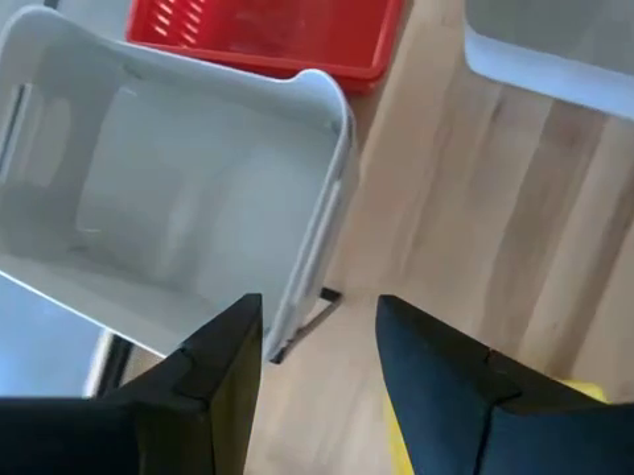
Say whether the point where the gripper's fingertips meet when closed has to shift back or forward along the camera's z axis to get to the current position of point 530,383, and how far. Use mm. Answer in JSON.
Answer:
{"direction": "back", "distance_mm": 44}

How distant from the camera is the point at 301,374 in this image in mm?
424

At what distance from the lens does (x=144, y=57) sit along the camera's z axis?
246mm

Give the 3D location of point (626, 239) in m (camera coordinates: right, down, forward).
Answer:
(0.253, 0.002, 0.365)

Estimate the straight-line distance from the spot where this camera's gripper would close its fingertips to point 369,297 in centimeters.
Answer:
30.8

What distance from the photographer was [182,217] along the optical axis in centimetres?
29.5

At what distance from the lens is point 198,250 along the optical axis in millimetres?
291

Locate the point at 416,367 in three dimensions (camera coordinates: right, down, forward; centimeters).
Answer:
(1.9, 2.5, 8.3)

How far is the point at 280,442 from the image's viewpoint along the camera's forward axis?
426 mm

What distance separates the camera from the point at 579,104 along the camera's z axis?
37.7 cm

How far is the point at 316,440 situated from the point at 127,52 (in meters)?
0.371

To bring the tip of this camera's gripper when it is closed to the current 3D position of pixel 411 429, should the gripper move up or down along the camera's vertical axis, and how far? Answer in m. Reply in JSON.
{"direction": "down", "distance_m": 0.018}

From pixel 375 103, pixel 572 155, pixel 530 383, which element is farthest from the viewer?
pixel 572 155

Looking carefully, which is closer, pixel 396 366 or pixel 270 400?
pixel 396 366

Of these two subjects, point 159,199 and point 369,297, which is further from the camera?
point 369,297

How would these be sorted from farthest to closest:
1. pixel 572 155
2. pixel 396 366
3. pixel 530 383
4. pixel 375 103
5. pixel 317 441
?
pixel 317 441 > pixel 572 155 > pixel 375 103 > pixel 396 366 > pixel 530 383

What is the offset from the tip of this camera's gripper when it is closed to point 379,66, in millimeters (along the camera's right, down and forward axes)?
(32, -117, 135)

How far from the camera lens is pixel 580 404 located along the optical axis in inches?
2.34

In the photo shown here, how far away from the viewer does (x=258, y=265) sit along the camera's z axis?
0.922 feet

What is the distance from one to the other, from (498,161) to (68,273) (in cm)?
35.3

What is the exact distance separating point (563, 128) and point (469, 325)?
18.8cm

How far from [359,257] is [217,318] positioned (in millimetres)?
334

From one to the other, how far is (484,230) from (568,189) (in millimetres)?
75

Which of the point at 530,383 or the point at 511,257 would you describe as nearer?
the point at 530,383

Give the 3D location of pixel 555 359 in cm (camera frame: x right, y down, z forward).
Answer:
(20.1, 10.4, 37.3)

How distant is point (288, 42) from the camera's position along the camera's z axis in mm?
297

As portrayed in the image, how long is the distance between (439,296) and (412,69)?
0.702 ft
